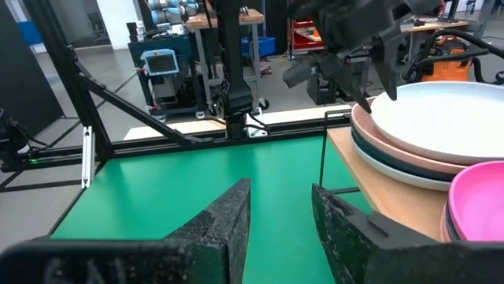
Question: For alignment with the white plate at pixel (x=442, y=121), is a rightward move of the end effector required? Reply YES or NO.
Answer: YES

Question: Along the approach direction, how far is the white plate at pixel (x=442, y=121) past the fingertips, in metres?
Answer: 0.23

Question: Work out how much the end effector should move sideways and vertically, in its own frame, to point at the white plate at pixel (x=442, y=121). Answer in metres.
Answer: 0.24 right; 0.03 down

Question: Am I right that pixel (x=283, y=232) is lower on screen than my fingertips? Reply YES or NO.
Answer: YES

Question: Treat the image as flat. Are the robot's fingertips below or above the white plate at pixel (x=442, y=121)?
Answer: below

